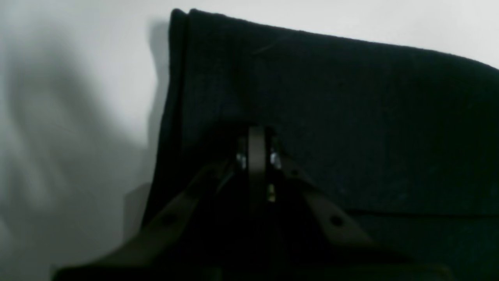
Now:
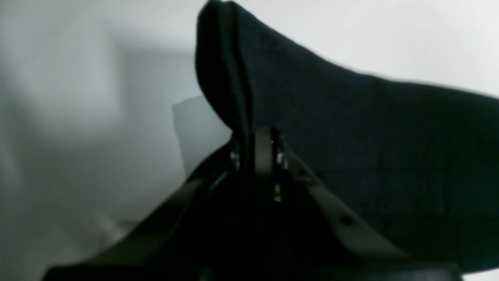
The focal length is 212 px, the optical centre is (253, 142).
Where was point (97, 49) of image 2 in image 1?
out of view
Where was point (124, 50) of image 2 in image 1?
out of view
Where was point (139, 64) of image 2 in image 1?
out of view
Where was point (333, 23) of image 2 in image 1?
out of view
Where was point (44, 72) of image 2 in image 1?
out of view
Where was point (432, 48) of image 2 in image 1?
out of view
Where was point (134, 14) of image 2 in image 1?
out of view
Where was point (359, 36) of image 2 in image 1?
out of view
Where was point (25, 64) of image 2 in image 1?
out of view
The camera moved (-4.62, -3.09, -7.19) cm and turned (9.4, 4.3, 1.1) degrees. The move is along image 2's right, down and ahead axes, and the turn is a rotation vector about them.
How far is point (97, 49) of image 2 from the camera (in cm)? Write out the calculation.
In image 1: out of view, so can't triangulate
Estimated depth ≈ 19.8 cm
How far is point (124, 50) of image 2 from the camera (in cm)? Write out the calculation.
In image 1: out of view, so can't triangulate
Estimated depth ≈ 19.8 cm
